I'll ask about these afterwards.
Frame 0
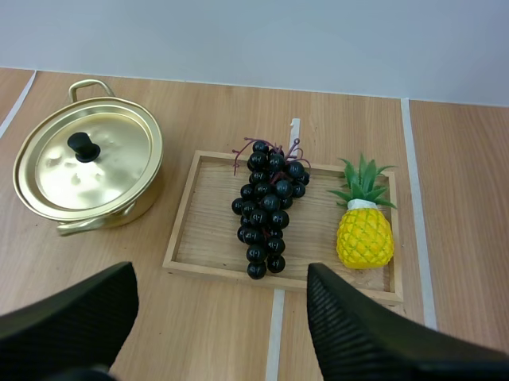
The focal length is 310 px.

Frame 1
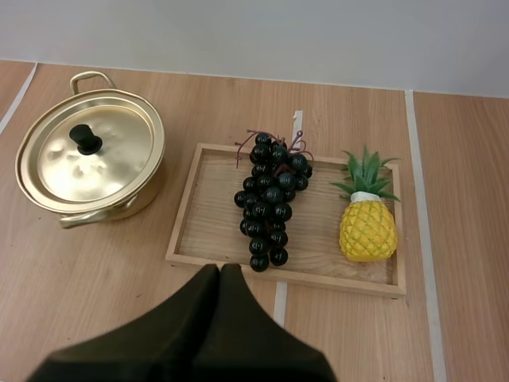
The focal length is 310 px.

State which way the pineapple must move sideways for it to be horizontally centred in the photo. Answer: Left.
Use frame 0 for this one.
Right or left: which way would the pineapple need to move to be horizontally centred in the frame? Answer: Left.
